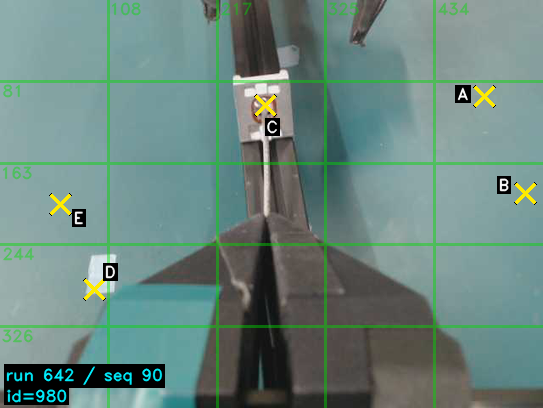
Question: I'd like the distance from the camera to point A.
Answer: Approximately 27.6 centimeters.

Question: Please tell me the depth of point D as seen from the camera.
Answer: It's 21.0 centimeters away.

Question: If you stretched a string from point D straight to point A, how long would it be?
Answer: Estimated: 20.6 centimeters.

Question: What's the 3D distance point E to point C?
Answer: About 10.6 centimeters.

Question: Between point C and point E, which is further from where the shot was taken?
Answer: Point E.

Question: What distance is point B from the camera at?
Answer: The camera is 23.4 centimeters from point B.

